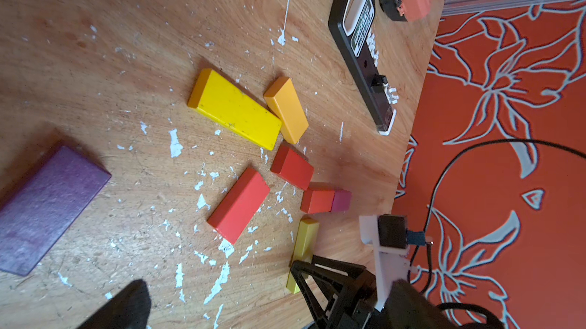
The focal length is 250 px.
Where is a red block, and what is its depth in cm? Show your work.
Position in the image: (240, 204)
Endpoints: (219, 233), (261, 176)
Size in the image = √((261 − 219)² + (233 − 176)²) = 71 px
Real size ≈ 6.0 cm
Distance = focal length × real size / size in the image = 250 × 6.0 / 71 = 21.1 cm
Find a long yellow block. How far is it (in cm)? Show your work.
Position in the image: (218, 99)
Endpoints: (227, 128), (245, 94)
Size in the image = √((245 − 227)² + (128 − 94)²) = 38 px
Real size ≈ 3.0 cm
Distance = focal length × real size / size in the image = 250 × 3.0 / 38 = 19.7 cm
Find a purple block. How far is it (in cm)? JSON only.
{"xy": [13, 241], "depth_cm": 11.6}
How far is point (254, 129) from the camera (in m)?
0.216
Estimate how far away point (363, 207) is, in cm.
48.6
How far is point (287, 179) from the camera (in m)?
0.265
